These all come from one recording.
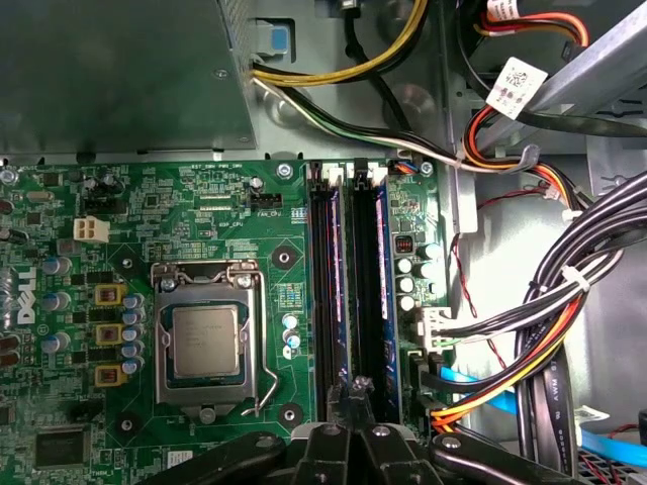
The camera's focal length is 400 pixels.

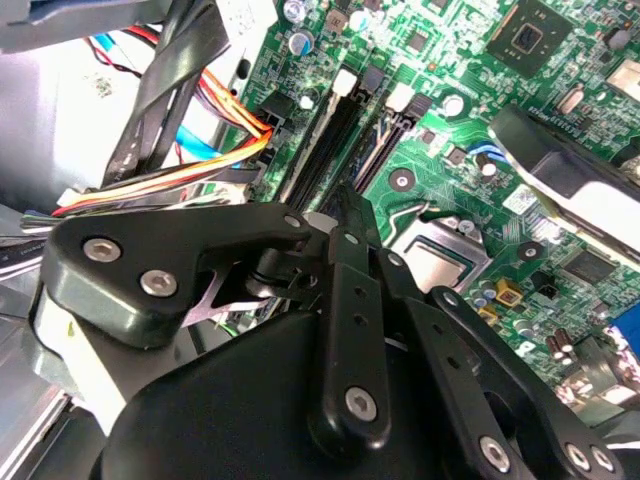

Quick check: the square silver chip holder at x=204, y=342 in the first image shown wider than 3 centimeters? Yes
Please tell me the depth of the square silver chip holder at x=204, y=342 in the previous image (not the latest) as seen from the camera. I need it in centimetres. 18.5
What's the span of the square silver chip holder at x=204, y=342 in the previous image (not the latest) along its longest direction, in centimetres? 7.2
